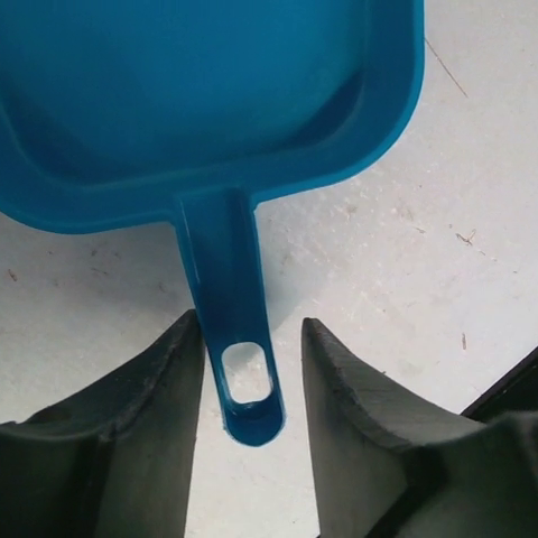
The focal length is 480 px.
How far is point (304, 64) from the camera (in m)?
0.134
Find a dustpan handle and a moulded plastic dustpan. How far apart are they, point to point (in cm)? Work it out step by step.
Dustpan handle: at (218, 235), depth ~ 13.0 cm
Moulded plastic dustpan: at (135, 111), depth ~ 13.3 cm
Gap across the image ~ 4.2 cm
Depth gap = 13.3 - 13.0 = 0.3 cm
Total distance = sqrt(gap across the image**2 + depth gap**2) = sqrt(4.2**2 + 0.3**2) = 4.2 cm
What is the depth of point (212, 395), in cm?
17.1
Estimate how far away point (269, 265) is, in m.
0.156
